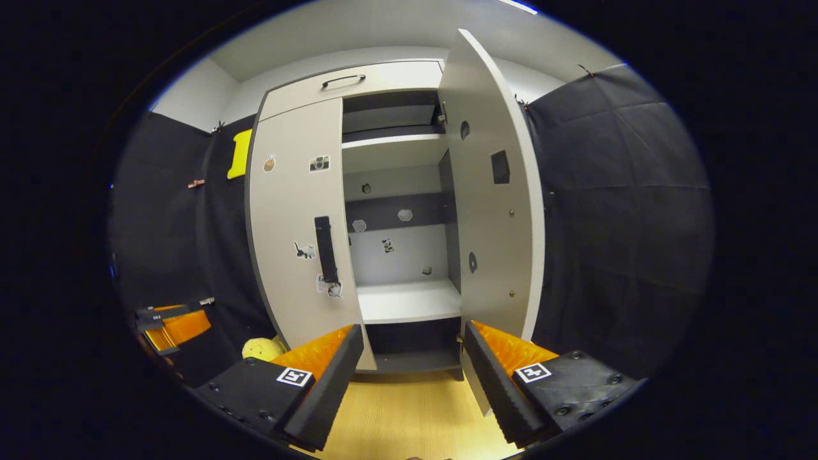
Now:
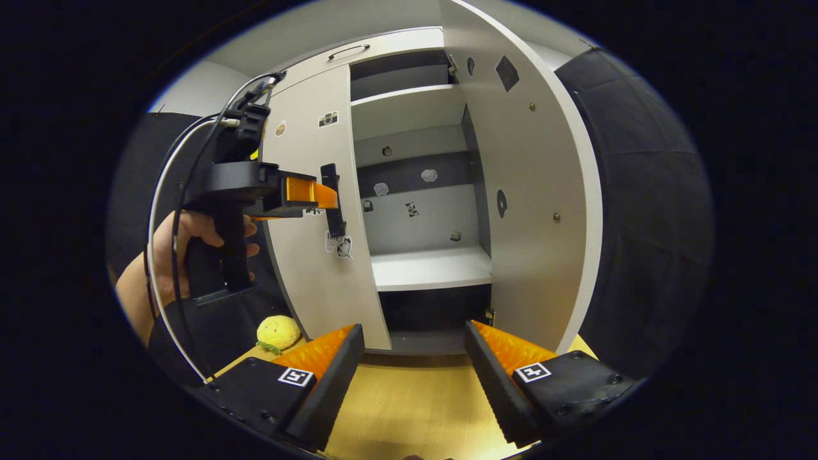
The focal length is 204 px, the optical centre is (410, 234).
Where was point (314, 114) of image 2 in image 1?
[304, 155]
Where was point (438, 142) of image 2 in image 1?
[415, 182]
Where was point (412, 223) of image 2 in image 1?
[387, 259]
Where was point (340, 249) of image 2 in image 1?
[331, 290]
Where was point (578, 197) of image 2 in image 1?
[528, 287]
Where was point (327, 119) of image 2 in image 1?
[318, 164]
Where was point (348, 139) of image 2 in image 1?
[339, 187]
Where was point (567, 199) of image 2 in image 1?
[521, 284]
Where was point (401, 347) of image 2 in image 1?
[385, 367]
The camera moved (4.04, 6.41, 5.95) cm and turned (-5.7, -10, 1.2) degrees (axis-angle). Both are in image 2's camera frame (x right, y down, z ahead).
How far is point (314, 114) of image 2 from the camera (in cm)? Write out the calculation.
Same point in image 1: (304, 155)
Lens distortion: too large to triangulate
Depth ≈ 31.3 cm
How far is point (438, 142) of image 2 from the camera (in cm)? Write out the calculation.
Same point in image 1: (415, 182)
Lens distortion: too large to triangulate
Depth ≈ 59.6 cm
